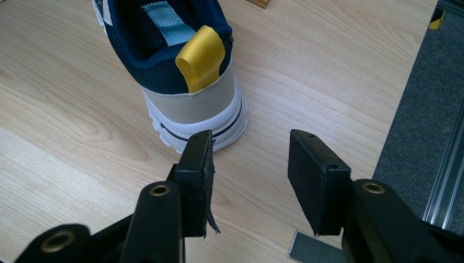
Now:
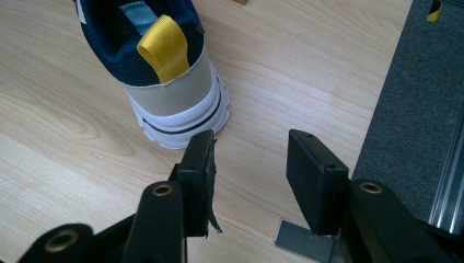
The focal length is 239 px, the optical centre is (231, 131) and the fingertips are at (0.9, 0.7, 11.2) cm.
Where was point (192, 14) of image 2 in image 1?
[222, 21]
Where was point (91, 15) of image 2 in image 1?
[117, 17]
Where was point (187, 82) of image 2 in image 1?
[214, 92]
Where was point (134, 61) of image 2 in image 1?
[165, 70]
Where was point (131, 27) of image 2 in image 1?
[155, 29]
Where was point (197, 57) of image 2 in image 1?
[225, 66]
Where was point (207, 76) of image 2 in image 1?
[231, 85]
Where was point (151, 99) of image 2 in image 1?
[175, 106]
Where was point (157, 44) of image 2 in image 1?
[198, 57]
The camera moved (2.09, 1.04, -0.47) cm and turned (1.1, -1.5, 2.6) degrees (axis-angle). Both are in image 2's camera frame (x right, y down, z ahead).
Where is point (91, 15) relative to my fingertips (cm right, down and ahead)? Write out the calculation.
Match in image 1: (117, 17)
Lens distortion: small
Corrected for the turn = (117, 17) rotated by (-1.1, 1.5, -2.6) degrees = (121, 29)
Parallax in x = 121 − 91 = 30 px
Pixels from centre = 121 − 231 = -110 px
Depth = (focal length × move right − pixels from centre × move ahead) / parallax = (239 × 2.09 − (-110) × (-0.47)) / 30 = (499.51 − 51.7) / 30 = 447.81 / 30 = 14.9 cm
Right of the camera ≈ -8.9 cm
Down from the camera ≈ -7.3 cm
From the fingertips = (right, down, depth) − fingertips = (-8.9, -7.3, 14.9) − (0.9, 0.7, 11.2) = (-9.8, -8.0, 3.7) cm
Would the fingertips close on that exact spot? no
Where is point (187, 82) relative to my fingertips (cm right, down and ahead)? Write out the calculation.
Match in image 1: (214, 92)
Lens distortion: small
Corrected for the turn = (214, 92) rotated by (-1.1, 1.5, -2.6) degrees = (219, 97)
Parallax in x = 219 − 187 = 32 px
Pixels from centre = 219 − 231 = -12 px
Depth = (focal length × move right − pixels from centre × move ahead) / parallax = (239 × 2.09 − (-12) × (-0.47)) / 32 = (499.51 − 5.64) / 32 = 493.87 / 32 = 15.4 cm
Right of the camera = (x − centre x) × depth / focal length = (187 − 231) × 15.4 / 239 = -2.8 cm
Down from the camera = (y − centre y) × depth / focal length = (82 − 131) × 15.4 / 239 = -3.2 cm
From the fingertips = (right, down, depth) − fingertips = (-2.8, -3.2, 15.4) − (0.9, 0.7, 11.2) = (-3.7, -3.9, 4.2) cm
Would the fingertips close on that exact spot? no
